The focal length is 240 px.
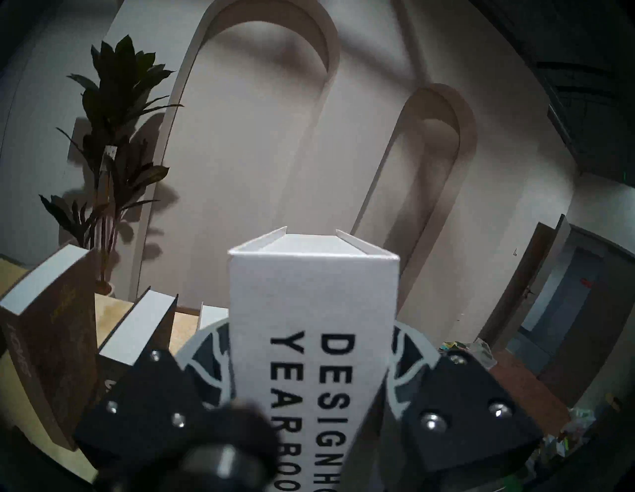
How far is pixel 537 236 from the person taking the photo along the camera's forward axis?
2712mm

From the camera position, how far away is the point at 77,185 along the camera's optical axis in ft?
3.660

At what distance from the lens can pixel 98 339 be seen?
1.436 ft

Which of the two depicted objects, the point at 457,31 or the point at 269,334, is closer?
the point at 269,334

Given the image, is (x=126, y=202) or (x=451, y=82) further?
(x=451, y=82)

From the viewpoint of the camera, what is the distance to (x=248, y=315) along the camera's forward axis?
7.7cm

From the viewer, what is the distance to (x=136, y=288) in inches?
60.89

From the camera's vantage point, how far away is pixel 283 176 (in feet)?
5.275

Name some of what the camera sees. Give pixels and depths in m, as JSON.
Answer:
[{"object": "white book", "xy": [313, 310], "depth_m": 0.076}]

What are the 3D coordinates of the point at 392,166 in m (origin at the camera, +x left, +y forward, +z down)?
(-0.620, 1.813, -0.600)

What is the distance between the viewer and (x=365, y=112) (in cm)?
142.8

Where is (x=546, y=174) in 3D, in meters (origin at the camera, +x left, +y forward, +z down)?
(-2.873, 2.418, -0.850)

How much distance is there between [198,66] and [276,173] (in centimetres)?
79.3

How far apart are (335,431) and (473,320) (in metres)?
3.608

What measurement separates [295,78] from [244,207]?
0.882 metres

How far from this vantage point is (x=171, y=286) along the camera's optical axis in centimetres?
166.8

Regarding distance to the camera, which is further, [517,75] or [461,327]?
[461,327]

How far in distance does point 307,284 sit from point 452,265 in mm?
2392
